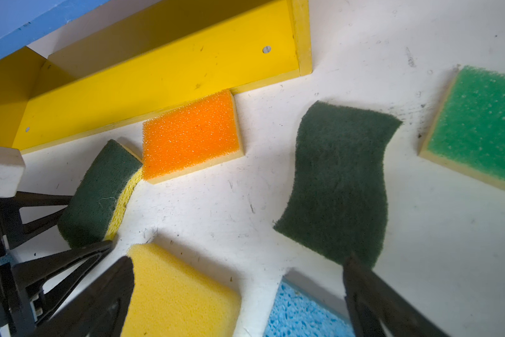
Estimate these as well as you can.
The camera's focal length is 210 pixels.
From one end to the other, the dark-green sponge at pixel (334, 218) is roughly 109 mm.
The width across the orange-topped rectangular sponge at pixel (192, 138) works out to 73 mm.
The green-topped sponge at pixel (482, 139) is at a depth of 140 mm.
